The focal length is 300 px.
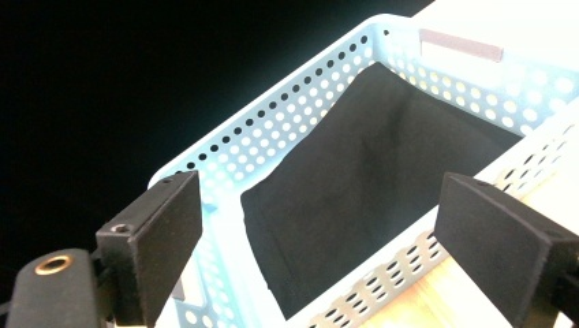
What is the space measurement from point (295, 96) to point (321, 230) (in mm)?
148

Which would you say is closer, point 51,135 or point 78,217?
point 51,135

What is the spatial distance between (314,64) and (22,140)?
3.236 ft

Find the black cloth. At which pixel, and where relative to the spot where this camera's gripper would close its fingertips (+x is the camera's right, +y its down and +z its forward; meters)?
(369,185), offset (0.058, 0.011, 0.136)

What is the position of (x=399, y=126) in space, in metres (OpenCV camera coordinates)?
(0.104, -0.035, 0.280)

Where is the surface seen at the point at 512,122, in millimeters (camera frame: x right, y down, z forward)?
(176, -33, 232)

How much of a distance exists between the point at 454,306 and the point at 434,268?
0.03 m

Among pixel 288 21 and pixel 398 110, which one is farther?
pixel 288 21

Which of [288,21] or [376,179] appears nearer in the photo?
[376,179]

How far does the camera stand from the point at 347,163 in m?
0.27

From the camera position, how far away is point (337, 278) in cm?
21.9

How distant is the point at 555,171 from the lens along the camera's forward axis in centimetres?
21.7

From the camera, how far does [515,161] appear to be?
167 mm

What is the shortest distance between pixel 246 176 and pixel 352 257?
0.16 meters

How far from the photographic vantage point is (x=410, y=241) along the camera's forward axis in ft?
0.51

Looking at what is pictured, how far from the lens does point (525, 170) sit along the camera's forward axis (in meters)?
0.19

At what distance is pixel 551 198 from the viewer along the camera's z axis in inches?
8.30

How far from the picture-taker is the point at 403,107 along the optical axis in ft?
0.95

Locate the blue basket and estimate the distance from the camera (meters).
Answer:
[273,115], 0.317 meters
